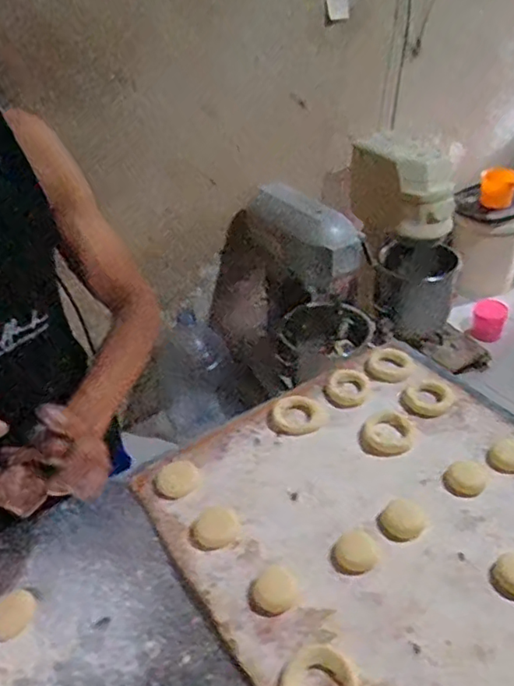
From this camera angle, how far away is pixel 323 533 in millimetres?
624

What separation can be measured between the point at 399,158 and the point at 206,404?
1003 millimetres

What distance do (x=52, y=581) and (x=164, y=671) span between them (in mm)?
155

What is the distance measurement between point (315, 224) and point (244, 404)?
0.679 m

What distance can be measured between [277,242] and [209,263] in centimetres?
28.5

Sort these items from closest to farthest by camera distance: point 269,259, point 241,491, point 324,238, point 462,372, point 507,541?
point 507,541 < point 241,491 < point 324,238 < point 269,259 < point 462,372

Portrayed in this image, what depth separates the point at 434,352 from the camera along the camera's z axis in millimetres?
2223

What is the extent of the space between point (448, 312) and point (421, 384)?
56.96 inches

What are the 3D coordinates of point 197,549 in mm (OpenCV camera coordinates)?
(-63, 218, 616)

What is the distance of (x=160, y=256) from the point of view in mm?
2003

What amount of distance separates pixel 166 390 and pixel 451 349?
1087 mm

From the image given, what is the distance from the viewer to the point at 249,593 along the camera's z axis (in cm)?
57.2

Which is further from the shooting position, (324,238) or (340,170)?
(340,170)

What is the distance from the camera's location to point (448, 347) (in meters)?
2.218

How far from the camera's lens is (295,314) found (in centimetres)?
186.5

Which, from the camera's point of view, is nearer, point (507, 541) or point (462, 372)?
point (507, 541)

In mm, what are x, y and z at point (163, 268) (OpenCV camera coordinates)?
(-326, -259, 2020)

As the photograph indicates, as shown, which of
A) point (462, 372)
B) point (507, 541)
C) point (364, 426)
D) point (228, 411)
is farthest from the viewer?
point (462, 372)

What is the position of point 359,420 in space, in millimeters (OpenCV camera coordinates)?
(131, 99, 746)

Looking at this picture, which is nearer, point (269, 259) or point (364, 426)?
point (364, 426)

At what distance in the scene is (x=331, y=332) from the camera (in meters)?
1.863

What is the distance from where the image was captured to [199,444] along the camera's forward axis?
72.8 centimetres

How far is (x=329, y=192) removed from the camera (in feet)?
7.137
